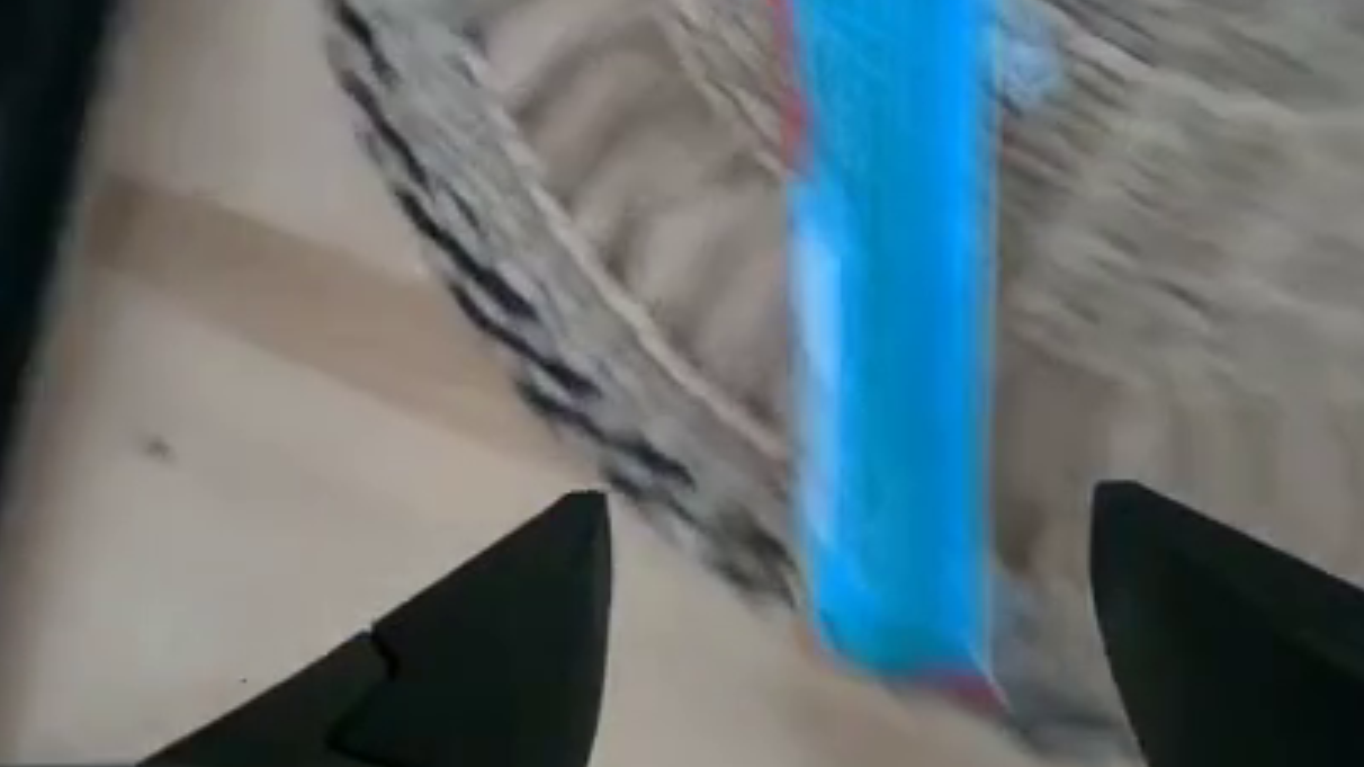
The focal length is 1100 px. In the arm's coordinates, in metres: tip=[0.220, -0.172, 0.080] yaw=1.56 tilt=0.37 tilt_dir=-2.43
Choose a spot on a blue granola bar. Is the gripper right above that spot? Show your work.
Blue granola bar: pixel (889, 265)
Going straight down, the gripper lands at: (909, 424)
Gap right in the image ≈ -0.003 m
Gap up in the image ≈ 0.024 m
Image right, in the arm's axes = (cos(yaw), sin(yaw)) = (cos(1.56), sin(1.56)) = (0.011, 1.000)
Image up, in the arm's axes = (-sin(yaw), cos(yaw)) = (-1.000, 0.011)
Move = gap right × image right + gap up × image up = -0.003 × (0.011, 1.000) + 0.024 × (-1.000, 0.011) = (-0.024, -0.003) m
New position = tip + move = (0.220, -0.172) + (-0.024, -0.003) = (0.196, -0.175) m
Length of the move = √((-0.024)² + (-0.003)²) = 0.024 m
Lined up (within 0.02 m)? 0.024 ≥ 0.02, so no
